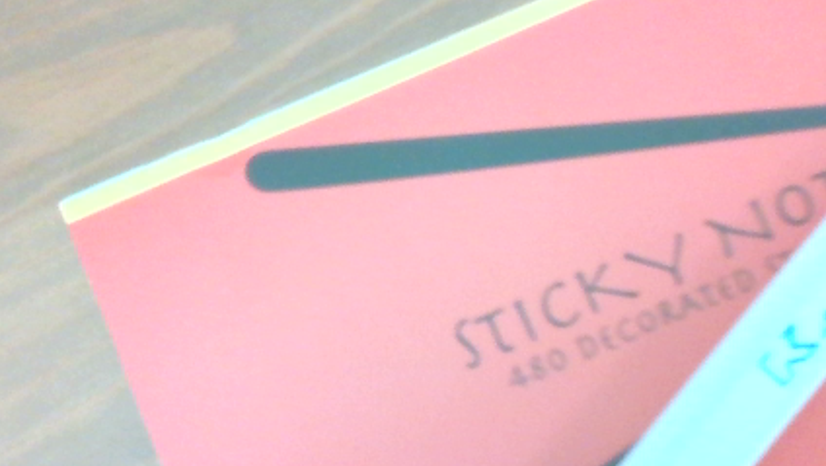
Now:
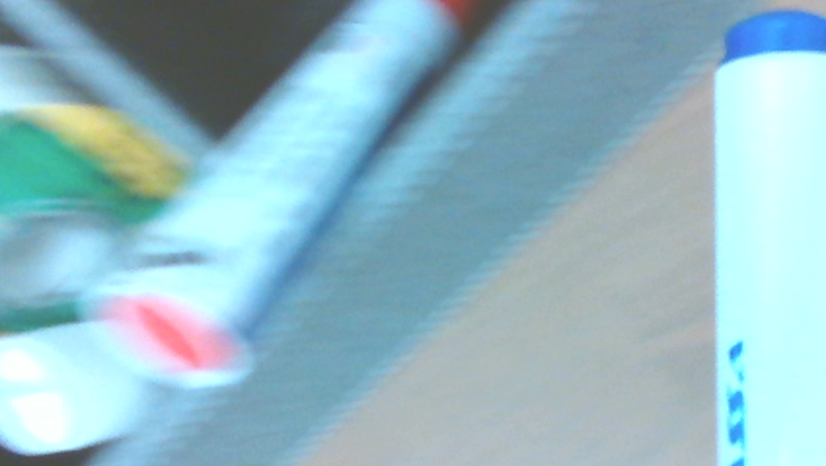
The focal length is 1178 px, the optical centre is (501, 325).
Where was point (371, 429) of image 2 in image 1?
out of view
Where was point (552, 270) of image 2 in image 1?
out of view
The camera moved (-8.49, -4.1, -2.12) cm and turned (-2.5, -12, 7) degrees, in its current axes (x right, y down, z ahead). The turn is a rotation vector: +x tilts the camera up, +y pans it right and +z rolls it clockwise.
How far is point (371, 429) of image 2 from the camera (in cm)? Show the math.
In image 1: out of view, so can't triangulate
Depth by eye ≈ 25.3 cm
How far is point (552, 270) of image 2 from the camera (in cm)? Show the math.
In image 1: out of view, so can't triangulate
Depth by eye ≈ 24.0 cm
